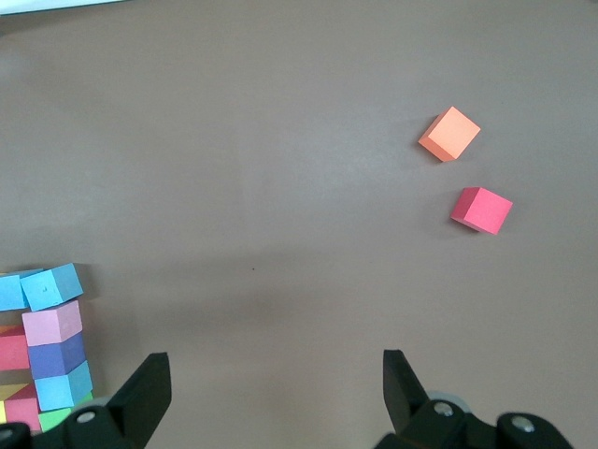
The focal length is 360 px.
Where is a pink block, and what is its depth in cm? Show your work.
Pixel: (480, 210)
Edge pixels: (459, 199), (504, 220)
Span in pixels = √((504 − 459)² + (220 − 199)²) = 50 px
Real span ≈ 7.9 cm
Depth = focal length × real span / span in pixels = 360 × 7.9 / 50 = 56.9 cm
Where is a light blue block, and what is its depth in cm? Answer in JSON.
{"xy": [61, 392], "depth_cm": 63.9}
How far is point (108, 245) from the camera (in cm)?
67.6
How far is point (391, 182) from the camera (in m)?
0.654
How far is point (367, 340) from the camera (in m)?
0.679
